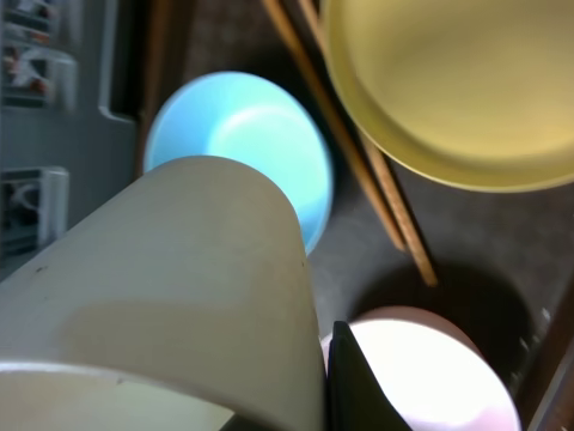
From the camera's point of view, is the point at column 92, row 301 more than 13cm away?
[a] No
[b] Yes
a
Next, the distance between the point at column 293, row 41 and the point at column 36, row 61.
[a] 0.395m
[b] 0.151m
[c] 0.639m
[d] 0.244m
b
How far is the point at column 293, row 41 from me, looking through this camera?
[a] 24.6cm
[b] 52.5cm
a
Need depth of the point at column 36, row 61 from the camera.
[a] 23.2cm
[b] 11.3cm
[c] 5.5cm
a
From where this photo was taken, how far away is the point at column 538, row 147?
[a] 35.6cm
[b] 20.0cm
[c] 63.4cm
b
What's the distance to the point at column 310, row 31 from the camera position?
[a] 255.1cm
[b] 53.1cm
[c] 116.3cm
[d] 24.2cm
d
